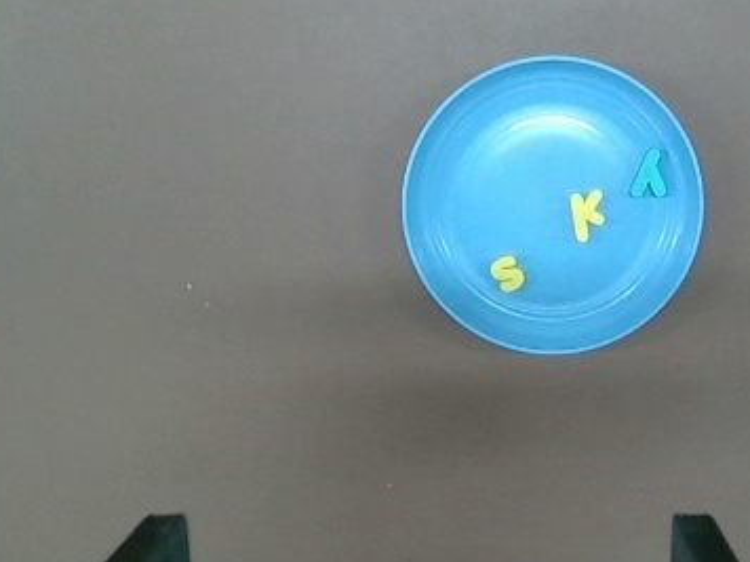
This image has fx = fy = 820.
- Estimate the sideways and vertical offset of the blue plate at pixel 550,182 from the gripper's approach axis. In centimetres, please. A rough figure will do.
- right 5 centimetres and up 6 centimetres
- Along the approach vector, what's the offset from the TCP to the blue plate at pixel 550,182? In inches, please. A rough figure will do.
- 16 inches
